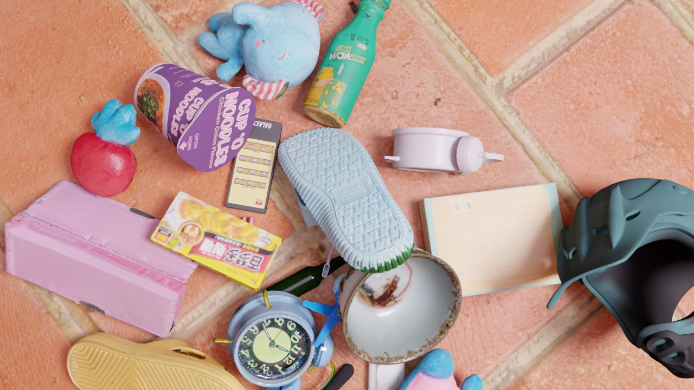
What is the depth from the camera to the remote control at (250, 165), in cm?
70.9
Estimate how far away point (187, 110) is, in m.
0.595
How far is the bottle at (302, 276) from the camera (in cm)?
68.4
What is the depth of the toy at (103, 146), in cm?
66.9
